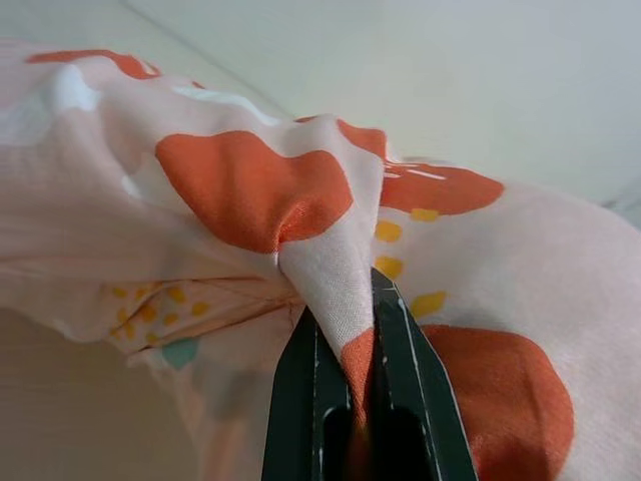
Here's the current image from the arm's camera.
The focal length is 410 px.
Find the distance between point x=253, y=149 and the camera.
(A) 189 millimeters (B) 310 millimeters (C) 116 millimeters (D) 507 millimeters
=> (C)
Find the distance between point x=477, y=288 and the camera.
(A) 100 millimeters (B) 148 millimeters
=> (A)
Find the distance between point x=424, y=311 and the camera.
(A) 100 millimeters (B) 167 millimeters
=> (A)
